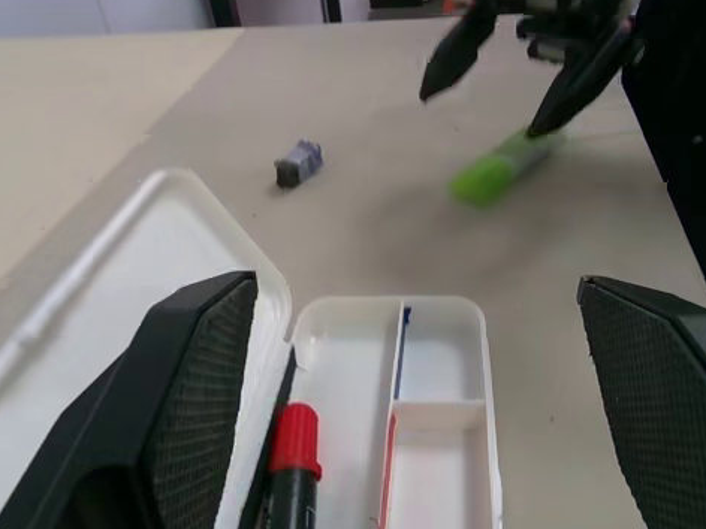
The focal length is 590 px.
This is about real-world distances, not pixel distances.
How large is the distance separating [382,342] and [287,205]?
0.142 m

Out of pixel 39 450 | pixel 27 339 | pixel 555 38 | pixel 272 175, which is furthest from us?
pixel 272 175

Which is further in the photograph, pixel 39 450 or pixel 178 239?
pixel 178 239

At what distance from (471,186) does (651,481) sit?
292 millimetres

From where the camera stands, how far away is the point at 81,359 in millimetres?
174

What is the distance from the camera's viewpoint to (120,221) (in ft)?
0.655

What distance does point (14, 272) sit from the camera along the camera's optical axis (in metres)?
0.360

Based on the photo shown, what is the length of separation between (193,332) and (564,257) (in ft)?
0.865

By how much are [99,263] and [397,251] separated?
0.172m

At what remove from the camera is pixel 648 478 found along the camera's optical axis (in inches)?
3.05

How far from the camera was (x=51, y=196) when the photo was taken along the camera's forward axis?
433 mm

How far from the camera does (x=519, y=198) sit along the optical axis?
35.6 centimetres

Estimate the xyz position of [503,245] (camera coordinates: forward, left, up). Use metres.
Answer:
(0.319, -0.082, 0.010)

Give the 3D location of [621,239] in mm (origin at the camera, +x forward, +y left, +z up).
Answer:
(310, -144, 13)

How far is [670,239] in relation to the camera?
0.306 metres

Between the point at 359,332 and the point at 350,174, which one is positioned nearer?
the point at 359,332

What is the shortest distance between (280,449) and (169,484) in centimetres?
15.6

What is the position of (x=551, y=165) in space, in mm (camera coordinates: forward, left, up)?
(382, -130, 65)

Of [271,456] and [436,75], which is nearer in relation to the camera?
[271,456]

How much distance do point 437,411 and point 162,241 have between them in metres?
0.120

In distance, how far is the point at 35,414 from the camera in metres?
0.159

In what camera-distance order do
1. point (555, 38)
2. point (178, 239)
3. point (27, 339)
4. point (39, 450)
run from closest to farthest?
1. point (39, 450)
2. point (27, 339)
3. point (178, 239)
4. point (555, 38)

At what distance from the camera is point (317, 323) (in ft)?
0.921
